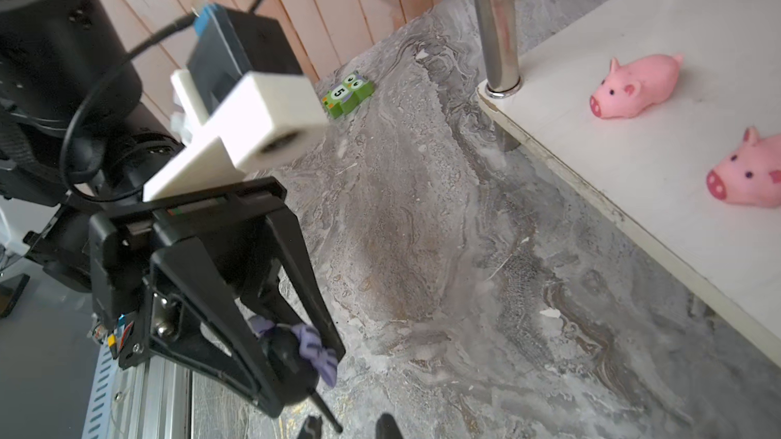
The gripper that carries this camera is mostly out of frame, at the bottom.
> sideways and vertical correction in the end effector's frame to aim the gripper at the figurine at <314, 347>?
Left: 1.8 centimeters, down: 2.2 centimeters
